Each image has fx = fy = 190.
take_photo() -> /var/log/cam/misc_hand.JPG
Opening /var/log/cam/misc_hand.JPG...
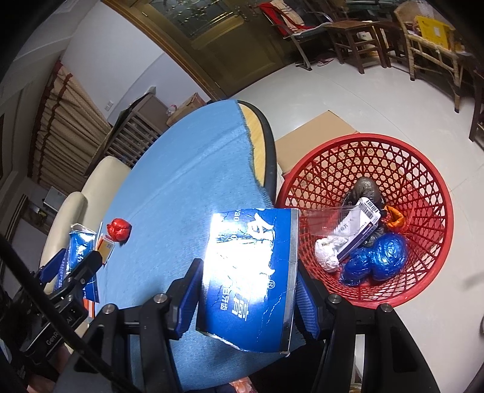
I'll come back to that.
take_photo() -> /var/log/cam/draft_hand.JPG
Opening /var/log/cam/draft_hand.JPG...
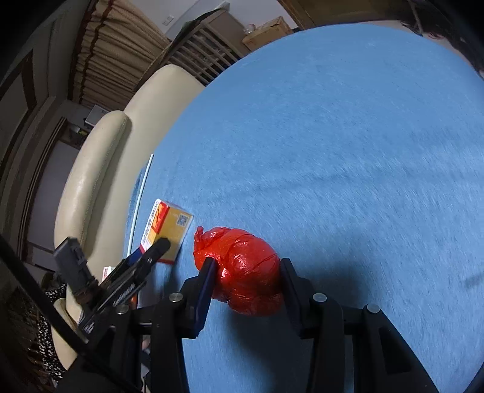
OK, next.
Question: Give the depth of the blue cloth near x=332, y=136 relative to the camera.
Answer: about 14.7 centimetres

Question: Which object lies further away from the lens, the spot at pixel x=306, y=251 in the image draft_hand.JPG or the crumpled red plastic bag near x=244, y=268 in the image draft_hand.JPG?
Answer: the spot at pixel x=306, y=251 in the image draft_hand.JPG

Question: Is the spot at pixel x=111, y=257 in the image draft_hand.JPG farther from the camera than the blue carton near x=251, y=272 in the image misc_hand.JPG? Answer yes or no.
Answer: yes

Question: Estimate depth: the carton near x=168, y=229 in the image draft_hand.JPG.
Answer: about 23.2 centimetres

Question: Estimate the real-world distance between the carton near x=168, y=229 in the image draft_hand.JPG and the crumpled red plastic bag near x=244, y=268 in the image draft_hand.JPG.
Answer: about 17.0 centimetres

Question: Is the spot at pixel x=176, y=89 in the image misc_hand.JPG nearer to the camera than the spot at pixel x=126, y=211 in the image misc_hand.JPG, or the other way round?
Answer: the spot at pixel x=126, y=211 in the image misc_hand.JPG

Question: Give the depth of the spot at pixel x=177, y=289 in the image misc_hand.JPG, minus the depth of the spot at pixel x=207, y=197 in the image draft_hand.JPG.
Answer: -16.0 centimetres

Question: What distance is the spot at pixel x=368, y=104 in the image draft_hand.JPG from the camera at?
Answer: about 12.9 centimetres

